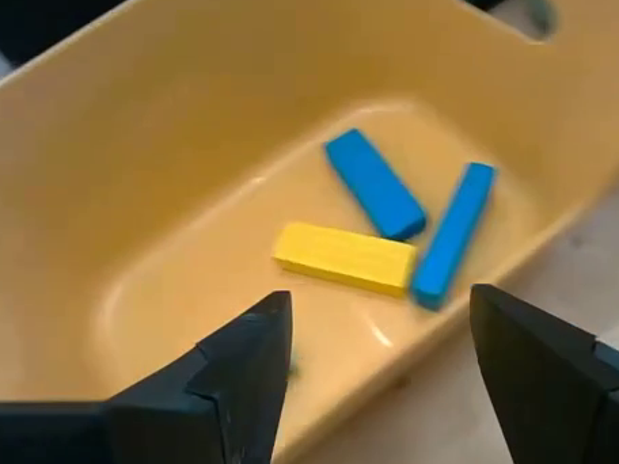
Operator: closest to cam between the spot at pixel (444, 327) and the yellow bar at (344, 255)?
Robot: the spot at pixel (444, 327)
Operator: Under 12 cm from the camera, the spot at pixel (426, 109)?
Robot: no
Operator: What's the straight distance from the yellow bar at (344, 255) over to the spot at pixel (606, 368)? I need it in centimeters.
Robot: about 16.7 cm
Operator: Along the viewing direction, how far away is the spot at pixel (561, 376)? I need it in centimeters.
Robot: about 6.3 cm
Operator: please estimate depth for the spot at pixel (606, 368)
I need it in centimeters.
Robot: about 6.2 cm
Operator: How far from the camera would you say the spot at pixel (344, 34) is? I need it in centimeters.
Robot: about 24.7 cm
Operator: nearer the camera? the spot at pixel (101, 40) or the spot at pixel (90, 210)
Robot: the spot at pixel (101, 40)
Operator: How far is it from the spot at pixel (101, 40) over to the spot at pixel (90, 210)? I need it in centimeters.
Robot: about 9.0 cm
